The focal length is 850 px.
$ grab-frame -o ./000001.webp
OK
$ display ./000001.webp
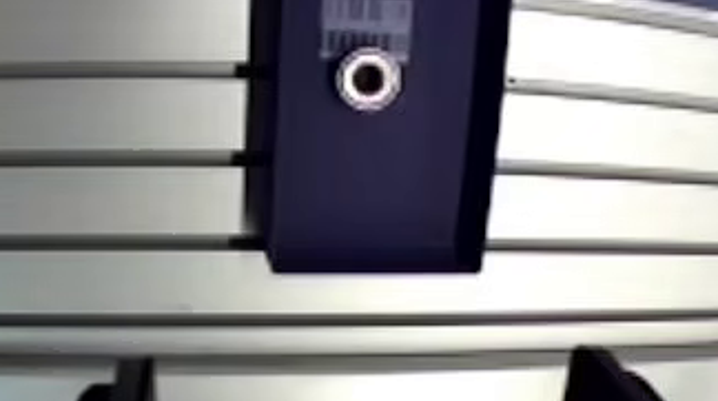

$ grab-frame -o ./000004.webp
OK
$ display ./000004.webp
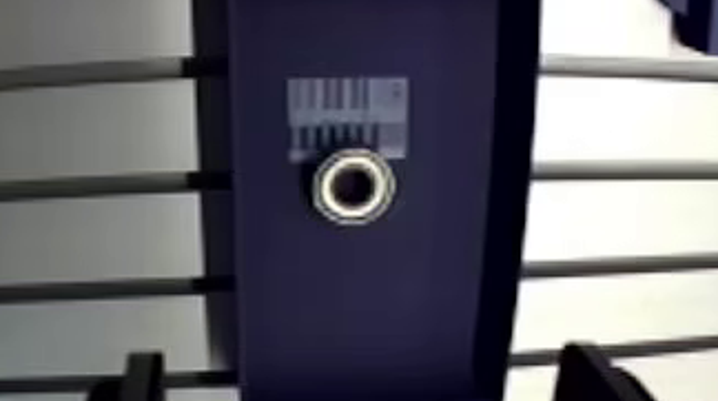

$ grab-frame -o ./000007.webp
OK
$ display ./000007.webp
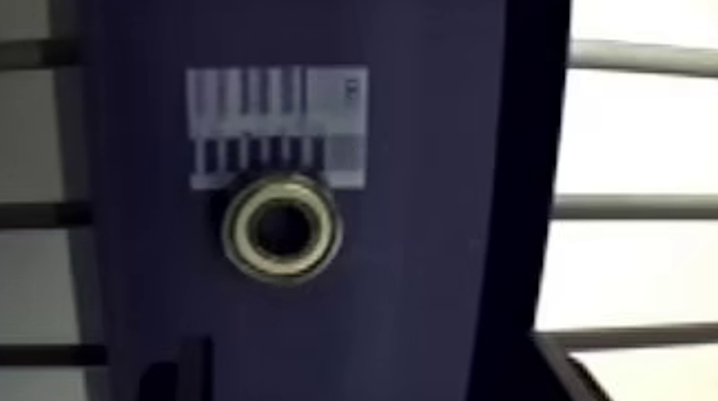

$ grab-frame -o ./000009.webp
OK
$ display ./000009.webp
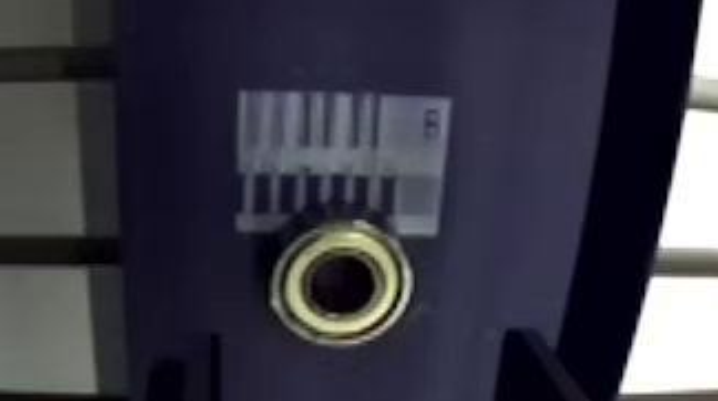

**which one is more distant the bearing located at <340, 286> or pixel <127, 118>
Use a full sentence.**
Between the bearing located at <340, 286> and pixel <127, 118>, the greater distance from the camera belongs to the bearing located at <340, 286>.

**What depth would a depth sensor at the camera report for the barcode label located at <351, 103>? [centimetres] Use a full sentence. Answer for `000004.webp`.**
The estimated depth of the barcode label located at <351, 103> from the camera is 35.7cm.

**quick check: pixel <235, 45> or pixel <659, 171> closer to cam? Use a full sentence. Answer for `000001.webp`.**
Between pixel <235, 45> and pixel <659, 171>, the lens is nearest to pixel <235, 45>.

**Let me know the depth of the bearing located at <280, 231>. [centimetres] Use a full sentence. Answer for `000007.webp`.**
Measured from the camera, the bearing located at <280, 231> is 24.6cm away.

